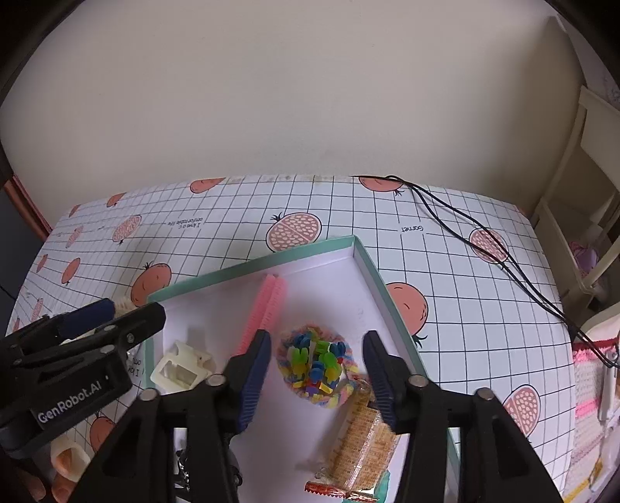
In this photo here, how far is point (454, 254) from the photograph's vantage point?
0.816 ft

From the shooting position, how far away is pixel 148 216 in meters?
0.340

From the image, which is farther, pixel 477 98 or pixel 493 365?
pixel 477 98

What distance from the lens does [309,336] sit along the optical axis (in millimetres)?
167

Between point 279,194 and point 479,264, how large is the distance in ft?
0.929

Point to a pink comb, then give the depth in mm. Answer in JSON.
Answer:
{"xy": [264, 312], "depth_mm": 197}

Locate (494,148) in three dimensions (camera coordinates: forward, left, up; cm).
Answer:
(27.8, -30.8, 21.1)

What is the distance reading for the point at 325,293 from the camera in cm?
23.0

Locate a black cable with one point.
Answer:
(484, 248)

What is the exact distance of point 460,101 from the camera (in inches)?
9.44

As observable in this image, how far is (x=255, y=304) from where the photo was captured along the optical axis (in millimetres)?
202

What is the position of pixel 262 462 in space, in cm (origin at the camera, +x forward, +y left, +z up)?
(14.4, 4.2, -15.5)

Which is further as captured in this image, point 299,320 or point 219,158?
point 219,158

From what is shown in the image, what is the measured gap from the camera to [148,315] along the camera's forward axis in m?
0.117

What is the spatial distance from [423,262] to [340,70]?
0.954ft

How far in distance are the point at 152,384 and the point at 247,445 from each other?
0.102m

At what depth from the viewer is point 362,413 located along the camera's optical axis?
0.143 meters

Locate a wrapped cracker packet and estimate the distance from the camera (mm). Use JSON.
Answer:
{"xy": [360, 437], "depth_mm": 133}

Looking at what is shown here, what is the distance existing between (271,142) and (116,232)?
334mm

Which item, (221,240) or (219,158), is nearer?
(221,240)
